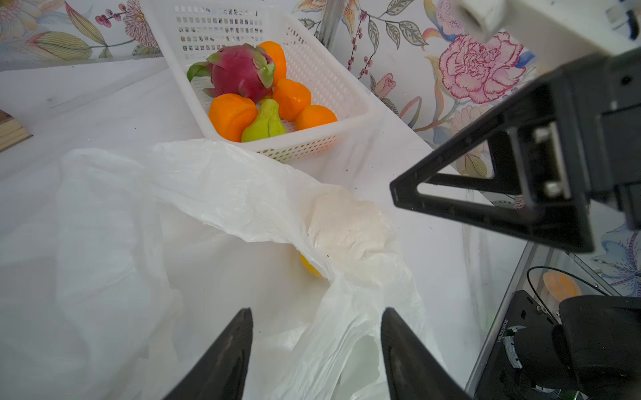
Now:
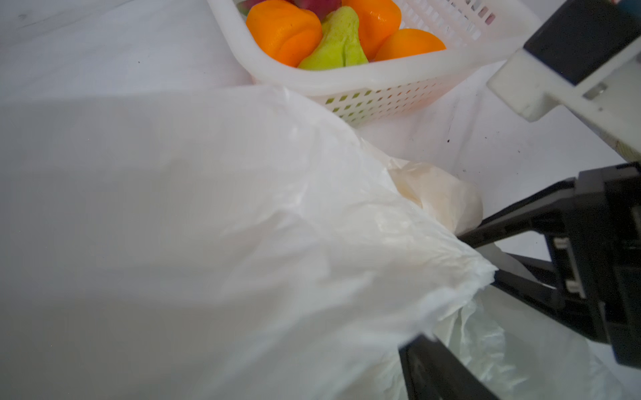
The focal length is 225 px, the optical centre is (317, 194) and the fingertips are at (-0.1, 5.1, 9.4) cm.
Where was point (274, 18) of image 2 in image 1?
[227, 107]
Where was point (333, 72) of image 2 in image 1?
[261, 141]
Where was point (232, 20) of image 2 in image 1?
[198, 110]
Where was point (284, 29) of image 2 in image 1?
[233, 113]
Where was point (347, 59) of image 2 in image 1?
[270, 129]
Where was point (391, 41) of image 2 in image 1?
[304, 113]
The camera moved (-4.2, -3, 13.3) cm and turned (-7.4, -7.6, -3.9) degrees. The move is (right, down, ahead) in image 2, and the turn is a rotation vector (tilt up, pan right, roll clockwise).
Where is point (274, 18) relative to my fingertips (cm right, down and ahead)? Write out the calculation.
Match in image 1: (227, 107)
Lens distortion: small
Without the rotation = (227, 107) rotated by (7.4, 7.6, 3.9) degrees = (263, 71)
Parallax in y = 71 − 18 = 53 px
Pixels from centre = 71 − 194 = -123 px
Depth = (focal length × move down − pixels from centre × move ahead) ÷ parallax = (225 × (-3) − (-123) × 13.3) ÷ 53 = (-675 − (-1635.9)) ÷ 53 = 960.9 ÷ 53 = 18.1 cm
Right of the camera ≈ -3.4 cm
Down from the camera ≈ -13.2 cm
From the fingertips = (right, down, depth) − fingertips = (-3.4, -13.2, 18.1) − (-0.1, 5.1, 9.4) = (-3.3, -18.3, 8.7) cm
If I closed now, would that point be between the fingertips? no
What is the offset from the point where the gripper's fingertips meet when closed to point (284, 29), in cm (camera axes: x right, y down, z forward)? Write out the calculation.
Match in image 1: (233, 113)
Lens distortion: small
Without the rotation = (233, 113) rotated by (7.4, 7.6, 3.9) degrees = (269, 78)
Parallax in y = 78 − 29 = 49 px
Pixels from centre = 78 − 194 = -116 px
Depth = (focal length × move down − pixels from centre × move ahead) ÷ parallax = (225 × (-3) − (-116) × 13.3) ÷ 49 = (-675 − (-1542.8)) ÷ 49 = 867.8 ÷ 49 = 17.7 cm
Right of the camera ≈ -2.6 cm
Down from the camera ≈ -12.2 cm
From the fingertips = (right, down, depth) − fingertips = (-2.6, -12.2, 17.7) − (-0.1, 5.1, 9.4) = (-2.5, -17.3, 8.3) cm
If I closed now, would that point be between the fingertips? no
